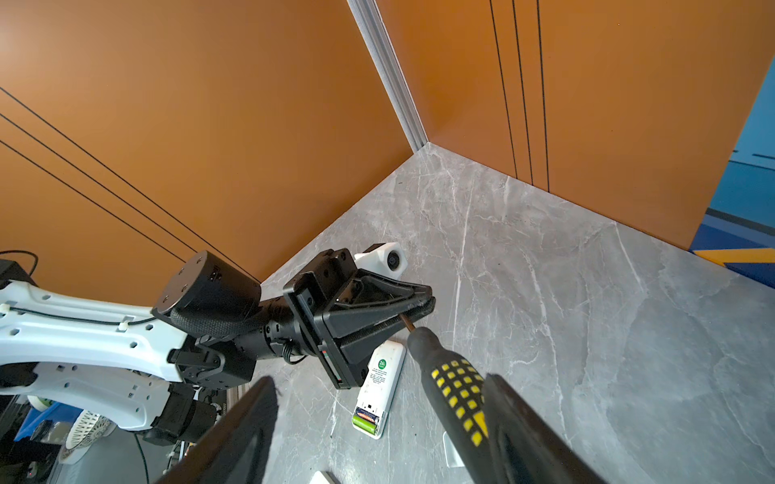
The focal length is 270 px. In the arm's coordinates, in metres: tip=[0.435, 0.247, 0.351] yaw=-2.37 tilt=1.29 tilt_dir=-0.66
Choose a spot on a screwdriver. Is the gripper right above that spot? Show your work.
Screwdriver: at (453, 382)
Spot straight below the gripper: (504, 483)
Error right in the picture ≈ 0.023 m, after correcting for the viewing angle (in raw pixels, the point is left of the landing spot)
Error up in the picture ≈ 0.005 m
Picture right, in the arm's axes = (cos(yaw), sin(yaw)) = (cos(-2.37), sin(-2.37)) = (-0.717, -0.697)
Picture up, in the arm's axes = (-sin(yaw), cos(yaw)) = (0.697, -0.717)
Move = error right · picture right + error up · picture up = 0.023 · (-0.717, -0.697) + 0.005 · (0.697, -0.717) = (-0.013, -0.020) m
Goal = tip + move = (0.435, 0.247) + (-0.013, -0.020) = (0.422, 0.227) m
Length of the move = √((-0.013)² + (-0.020)²) = 0.024 m
Lined up (within 0.02 m)? 0.024 ≥ 0.02, so no
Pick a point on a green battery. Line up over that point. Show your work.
Green battery: at (361, 422)
Spot straight below the gripper: (504, 483)
Error right in the picture ≈ -0.183 m
Error up in the picture ≈ 0.074 m
Picture right, in the arm's axes = (cos(yaw), sin(yaw)) = (cos(-2.37), sin(-2.37)) = (-0.717, -0.697)
Picture up, in the arm's axes = (-sin(yaw), cos(yaw)) = (0.697, -0.717)
Move = error right · picture right + error up · picture up = -0.183 · (-0.717, -0.697) + 0.074 · (0.697, -0.717) = (0.183, 0.074) m
Goal = tip + move = (0.435, 0.247) + (0.183, 0.074) = (0.618, 0.321) m
Length of the move = √(0.183² + 0.074²) = 0.197 m
Lined up to begin with (within 0.02 m)? 0.197 ≥ 0.02, so no
